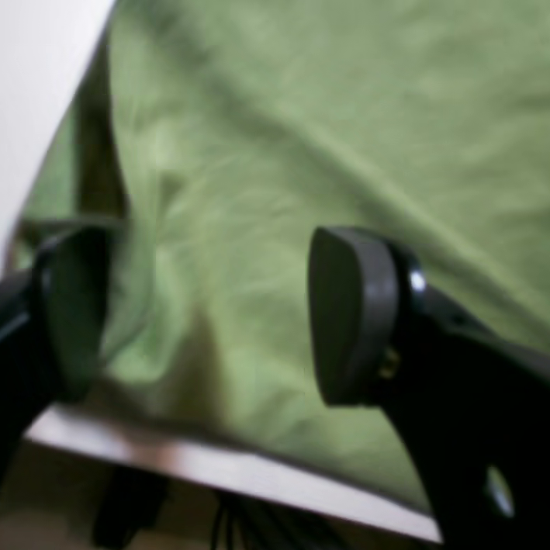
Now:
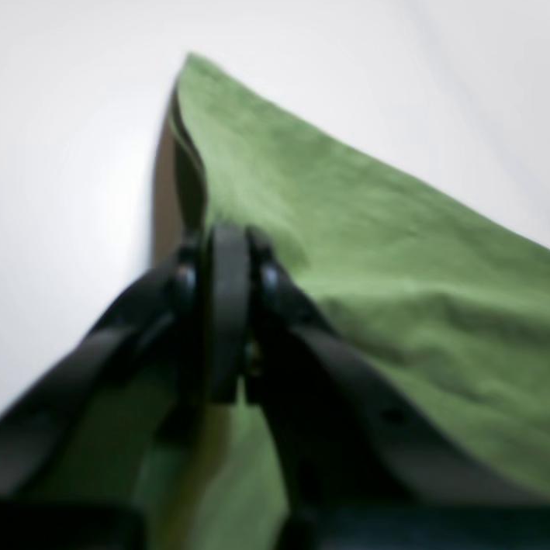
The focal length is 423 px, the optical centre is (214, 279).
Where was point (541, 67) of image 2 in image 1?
out of view
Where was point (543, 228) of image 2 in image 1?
out of view
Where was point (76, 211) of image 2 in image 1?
out of view
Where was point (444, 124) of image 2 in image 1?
out of view
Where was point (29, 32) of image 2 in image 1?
out of view
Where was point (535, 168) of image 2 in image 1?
out of view
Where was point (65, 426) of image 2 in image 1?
on the gripper
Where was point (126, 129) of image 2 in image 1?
out of view
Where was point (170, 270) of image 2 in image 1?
on the gripper
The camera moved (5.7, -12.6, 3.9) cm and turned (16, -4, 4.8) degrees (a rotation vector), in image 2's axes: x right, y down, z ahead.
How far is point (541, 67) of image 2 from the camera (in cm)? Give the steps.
Same point in image 1: out of view, so can't triangulate
Depth: about 25.5 cm
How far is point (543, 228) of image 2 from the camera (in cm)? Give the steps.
Same point in image 1: out of view, so can't triangulate
Depth: about 23.3 cm
